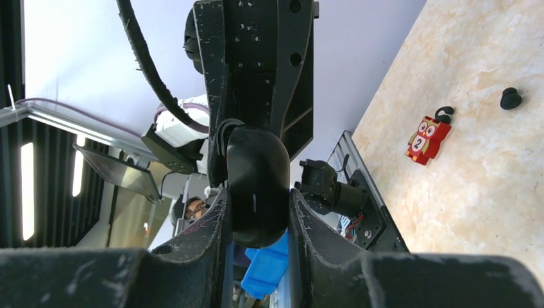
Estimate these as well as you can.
1. What's the distance to the surface at (278, 114) from the camera position? No need to be exact.
Approx. 0.17 m
2. Looking at this photo, would you say the surface at (150, 182) is nearer to the camera than the surface at (526, 287)? Write 1 for yes and 0 for no.
0
3. what depth is the surface at (440, 208) at
No need to be exact.
Approx. 0.37 m
4. Is the camera closer to the surface at (55, 78) than to the surface at (450, 208)? Write 1 for yes and 0 for no.
0
5. If I'm looking through this camera, how far away is the surface at (38, 136)? No need to be exact.
Approx. 2.72 m
6. How far is the surface at (38, 136) located from the surface at (150, 182)? No need to be exact.
Approx. 2.71 m
7. Say how far the surface at (450, 208) is from the surface at (55, 78). No need to be exact.
Approx. 1.01 m
